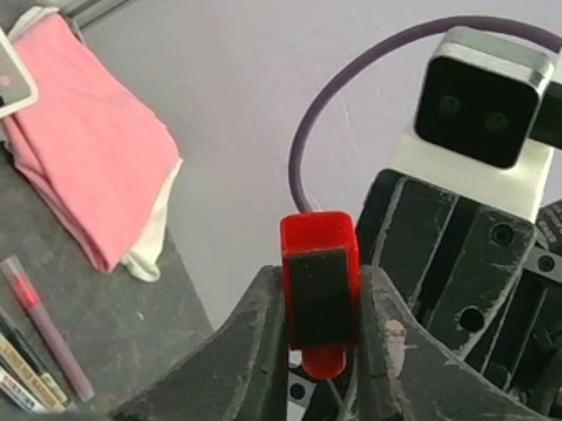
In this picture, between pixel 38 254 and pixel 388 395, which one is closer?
pixel 388 395

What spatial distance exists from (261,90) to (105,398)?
1.389 ft

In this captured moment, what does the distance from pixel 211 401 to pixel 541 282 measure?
20.4cm

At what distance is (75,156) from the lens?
25.38 inches

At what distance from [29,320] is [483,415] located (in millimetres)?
503

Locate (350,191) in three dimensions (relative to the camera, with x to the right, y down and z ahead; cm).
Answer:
(8.2, -2.2, 82.9)

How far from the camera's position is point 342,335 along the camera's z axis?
130 mm

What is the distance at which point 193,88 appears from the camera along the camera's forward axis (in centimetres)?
88.4

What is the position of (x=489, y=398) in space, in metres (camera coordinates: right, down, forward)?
(0.024, 0.022, 0.081)

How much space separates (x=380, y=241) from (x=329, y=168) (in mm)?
596

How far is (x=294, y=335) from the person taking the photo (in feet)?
0.426

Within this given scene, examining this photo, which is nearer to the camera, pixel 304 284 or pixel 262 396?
pixel 262 396

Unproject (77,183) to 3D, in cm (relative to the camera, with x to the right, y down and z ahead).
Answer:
(-17.6, -2.4, 63.7)

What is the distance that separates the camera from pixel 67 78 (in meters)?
0.702

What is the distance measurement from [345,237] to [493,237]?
0.436ft

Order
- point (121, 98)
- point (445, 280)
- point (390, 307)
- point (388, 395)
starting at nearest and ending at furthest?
point (388, 395), point (390, 307), point (445, 280), point (121, 98)

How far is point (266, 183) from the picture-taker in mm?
855

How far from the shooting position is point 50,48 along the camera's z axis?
2.314ft

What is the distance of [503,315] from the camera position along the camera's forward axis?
24.4cm

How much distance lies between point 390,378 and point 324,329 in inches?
1.63

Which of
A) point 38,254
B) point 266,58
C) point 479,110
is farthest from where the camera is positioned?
point 266,58

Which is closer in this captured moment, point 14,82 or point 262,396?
point 262,396

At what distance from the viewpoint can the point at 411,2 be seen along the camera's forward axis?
813 millimetres
